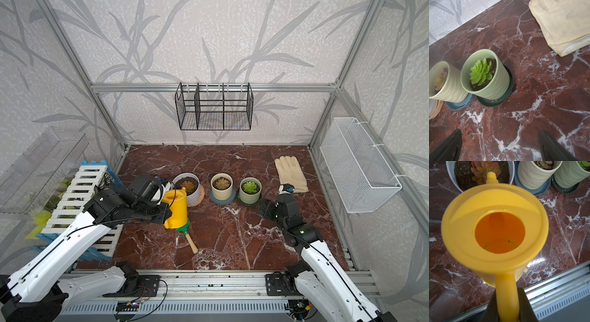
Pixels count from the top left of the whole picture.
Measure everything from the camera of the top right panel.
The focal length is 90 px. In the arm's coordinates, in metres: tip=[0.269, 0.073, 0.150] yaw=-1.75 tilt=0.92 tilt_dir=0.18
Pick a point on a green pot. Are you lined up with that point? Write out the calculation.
Green pot: pixel (495, 83)
Spot straight below the gripper: (525, 125)
Offset right in the picture ~ -0.039 m
Offset up in the picture ~ 0.077 m
Picture right, in the arm's axes = (cos(yaw), sin(yaw)) = (cos(-1.75), sin(-1.75)) = (-0.178, -0.984)
Picture up, in the arm's axes = (-sin(yaw), cos(yaw)) = (0.984, -0.178)
Move = offset right * picture right + offset up * picture up = -0.039 * (-0.178, -0.984) + 0.077 * (0.984, -0.178) = (0.083, 0.025) m
Goal = tip + move = (0.269, 0.073) + (0.083, 0.025) = (0.352, 0.098) m
Distance to move = sqrt(0.083**2 + 0.025**2) = 0.087 m
Lined up (within 0.02 m)? 0.087 >= 0.02, so no
